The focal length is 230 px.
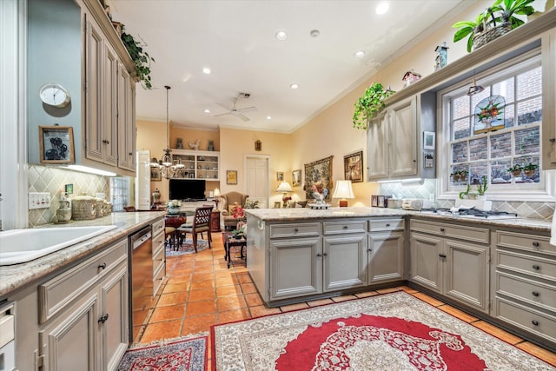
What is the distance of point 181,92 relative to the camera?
4969 mm

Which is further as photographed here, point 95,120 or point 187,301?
point 187,301

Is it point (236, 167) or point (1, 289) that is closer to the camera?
point (1, 289)

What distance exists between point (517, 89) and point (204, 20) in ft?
11.7

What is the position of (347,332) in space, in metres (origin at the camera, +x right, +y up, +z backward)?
(0.57, -1.22, -1.88)

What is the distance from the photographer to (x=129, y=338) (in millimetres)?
1679

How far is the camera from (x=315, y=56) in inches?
144

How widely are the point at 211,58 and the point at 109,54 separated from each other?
201cm

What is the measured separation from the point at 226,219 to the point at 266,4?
3.94 meters

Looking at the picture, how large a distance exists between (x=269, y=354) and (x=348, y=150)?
152 inches

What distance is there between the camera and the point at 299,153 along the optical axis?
23.7ft

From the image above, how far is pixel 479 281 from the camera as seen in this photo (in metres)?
2.02

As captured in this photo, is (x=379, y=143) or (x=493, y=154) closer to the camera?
(x=493, y=154)

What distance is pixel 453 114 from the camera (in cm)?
286

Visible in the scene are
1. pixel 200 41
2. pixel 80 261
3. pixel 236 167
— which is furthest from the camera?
pixel 236 167

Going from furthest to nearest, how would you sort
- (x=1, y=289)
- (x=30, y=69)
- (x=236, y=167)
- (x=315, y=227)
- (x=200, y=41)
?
(x=236, y=167) → (x=200, y=41) → (x=315, y=227) → (x=30, y=69) → (x=1, y=289)

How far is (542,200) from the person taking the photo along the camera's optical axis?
2016 mm

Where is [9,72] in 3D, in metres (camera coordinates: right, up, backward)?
(-1.66, 0.70, -1.41)

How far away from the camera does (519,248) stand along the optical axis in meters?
1.77

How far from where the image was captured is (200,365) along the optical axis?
5.12ft

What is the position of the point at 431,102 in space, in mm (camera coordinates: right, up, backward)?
(1967, 1059, -2906)

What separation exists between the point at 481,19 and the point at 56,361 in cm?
384

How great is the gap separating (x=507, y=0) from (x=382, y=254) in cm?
264
